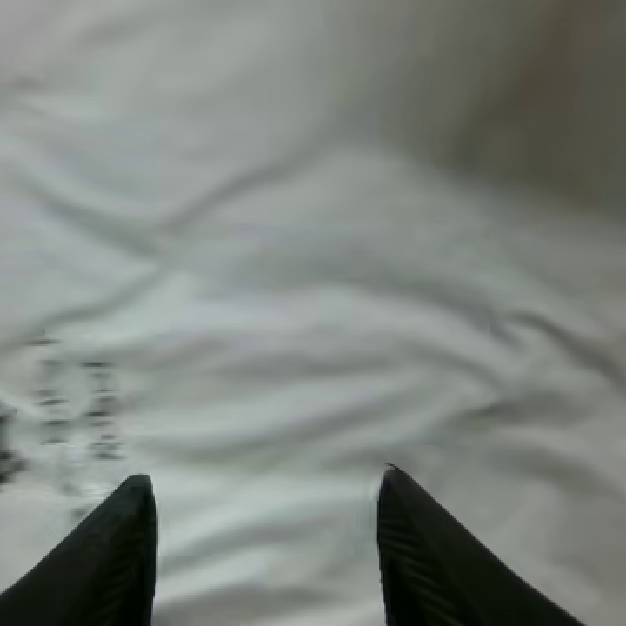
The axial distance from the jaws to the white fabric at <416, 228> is 135 millimeters.
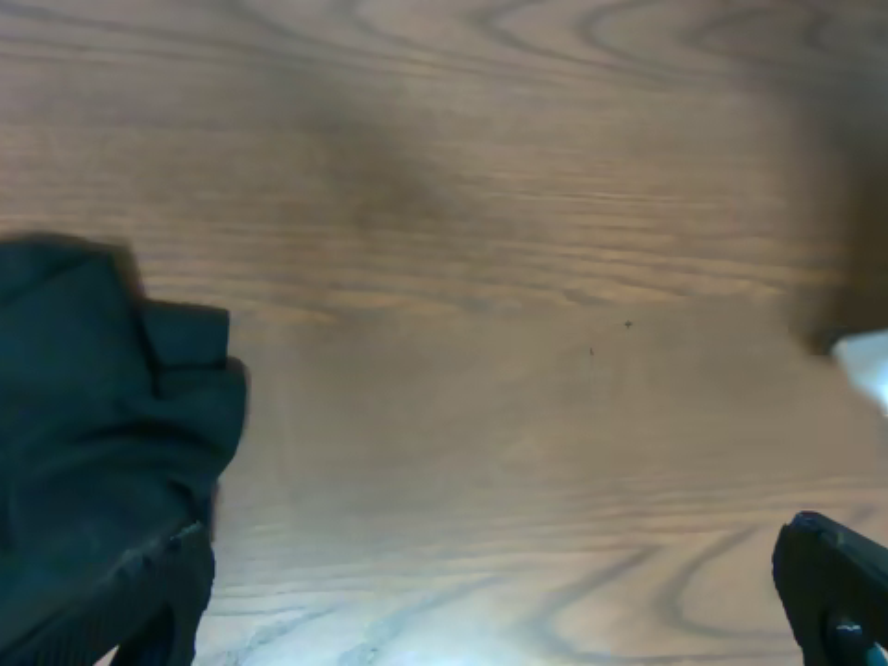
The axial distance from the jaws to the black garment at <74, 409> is 197 millimeters.
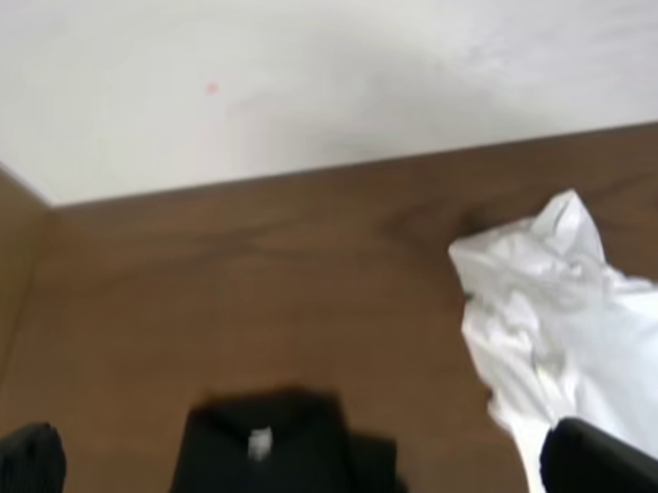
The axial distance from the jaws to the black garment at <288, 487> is 276 millimeters.
